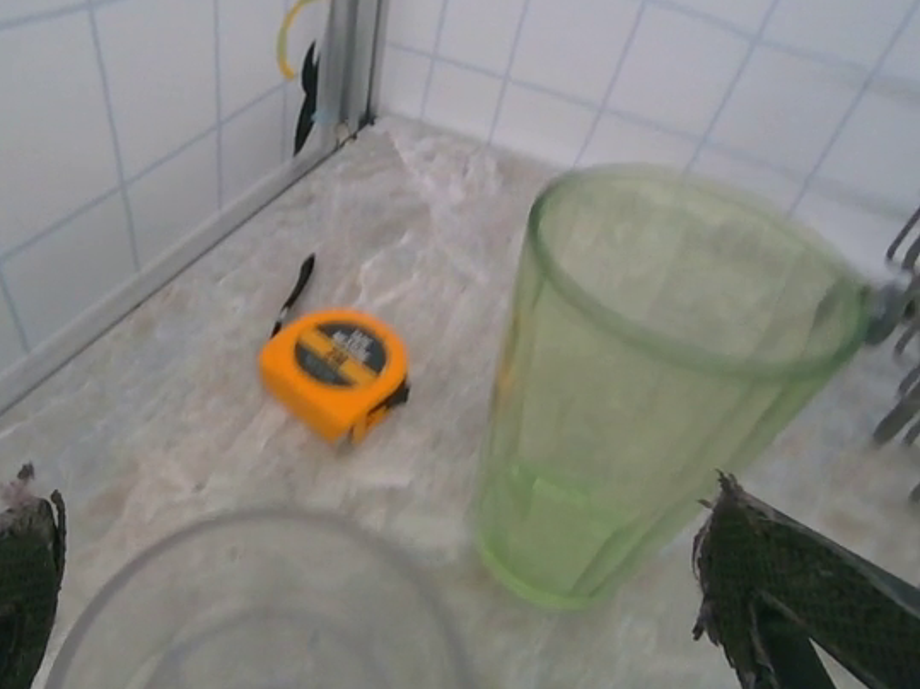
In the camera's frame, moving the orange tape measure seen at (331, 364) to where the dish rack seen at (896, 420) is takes 26.4 cm to the right, 2.9 cm down and 2.0 cm forward.
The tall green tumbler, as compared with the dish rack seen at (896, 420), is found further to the left in the image.
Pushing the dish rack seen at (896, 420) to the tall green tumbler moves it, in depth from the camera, closer
